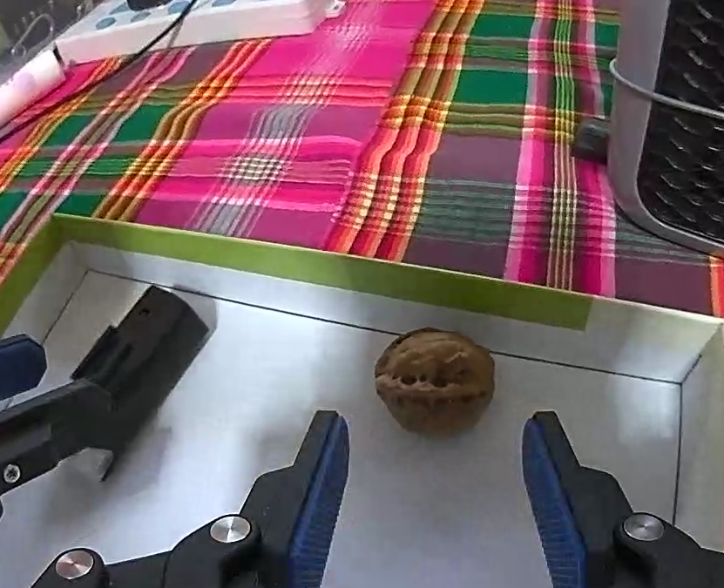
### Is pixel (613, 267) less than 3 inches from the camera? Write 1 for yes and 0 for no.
0

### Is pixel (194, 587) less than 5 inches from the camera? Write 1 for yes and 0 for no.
1

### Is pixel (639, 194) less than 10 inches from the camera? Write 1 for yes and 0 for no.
1

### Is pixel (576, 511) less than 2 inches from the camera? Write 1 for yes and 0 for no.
0

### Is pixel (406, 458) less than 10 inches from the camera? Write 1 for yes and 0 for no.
1

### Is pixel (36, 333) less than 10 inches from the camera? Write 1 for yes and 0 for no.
1

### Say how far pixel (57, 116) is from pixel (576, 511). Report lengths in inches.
15.5 inches

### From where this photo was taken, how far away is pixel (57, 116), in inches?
12.9 inches

